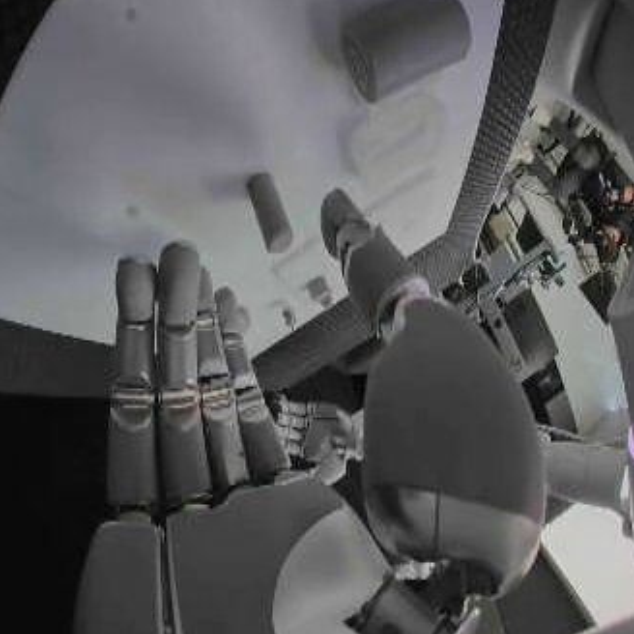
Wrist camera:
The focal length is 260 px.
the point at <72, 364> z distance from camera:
20 centimeters
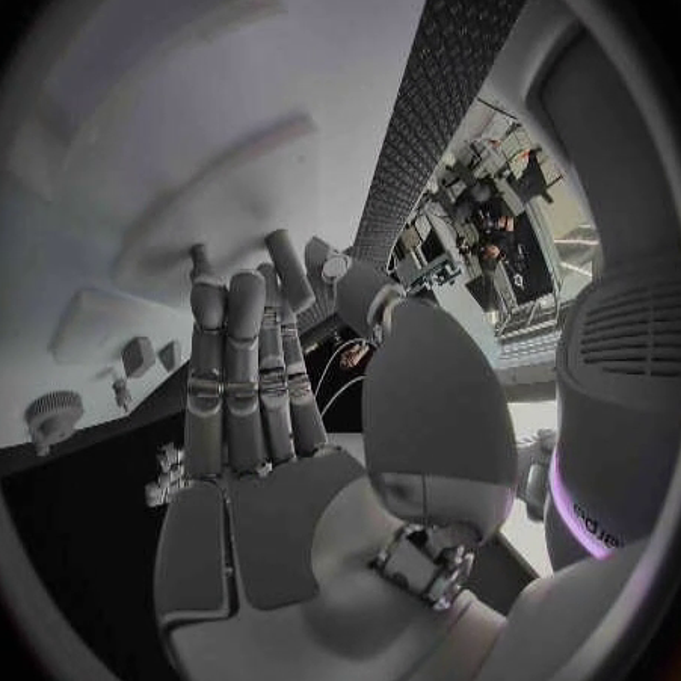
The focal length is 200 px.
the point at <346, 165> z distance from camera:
11 centimeters
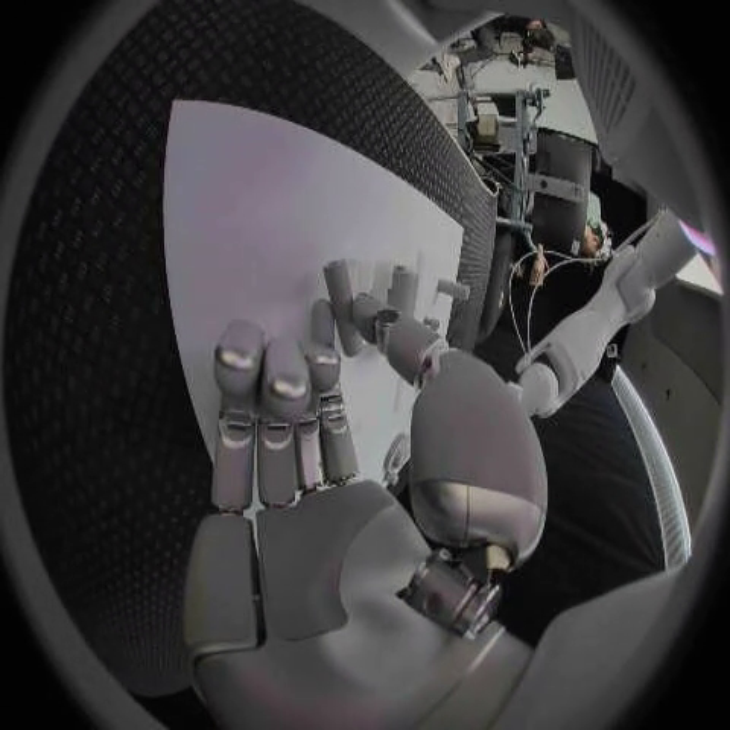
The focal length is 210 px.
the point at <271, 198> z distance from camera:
9 centimeters
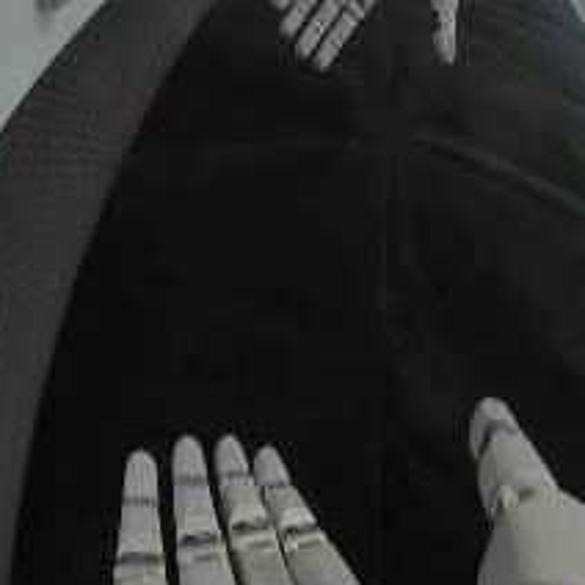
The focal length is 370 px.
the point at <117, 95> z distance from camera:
31 centimeters
